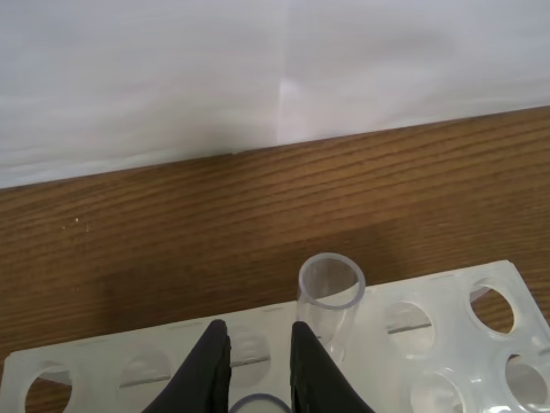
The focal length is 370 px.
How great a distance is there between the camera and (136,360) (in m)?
0.122

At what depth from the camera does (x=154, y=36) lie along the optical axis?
196mm

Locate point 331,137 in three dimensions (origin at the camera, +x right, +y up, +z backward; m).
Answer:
(0.044, 0.054, -0.293)

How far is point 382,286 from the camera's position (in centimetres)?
13.5

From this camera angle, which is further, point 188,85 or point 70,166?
point 70,166

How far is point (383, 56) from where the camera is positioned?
237mm

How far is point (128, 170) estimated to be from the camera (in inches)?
10.81

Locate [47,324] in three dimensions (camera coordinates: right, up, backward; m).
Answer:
(-0.136, -0.070, -0.214)

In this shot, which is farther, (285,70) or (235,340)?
(285,70)

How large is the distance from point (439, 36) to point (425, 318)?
7.23 inches

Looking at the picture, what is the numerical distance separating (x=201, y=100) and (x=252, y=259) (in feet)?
0.353

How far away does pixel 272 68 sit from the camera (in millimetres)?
228

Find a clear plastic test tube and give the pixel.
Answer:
[258, 404]

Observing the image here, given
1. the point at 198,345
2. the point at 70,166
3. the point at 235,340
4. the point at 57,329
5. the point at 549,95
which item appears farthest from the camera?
the point at 549,95

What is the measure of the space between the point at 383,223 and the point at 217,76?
0.144 m

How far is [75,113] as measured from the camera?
0.741 feet

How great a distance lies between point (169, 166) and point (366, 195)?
0.146m

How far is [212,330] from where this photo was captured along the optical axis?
0.293ft
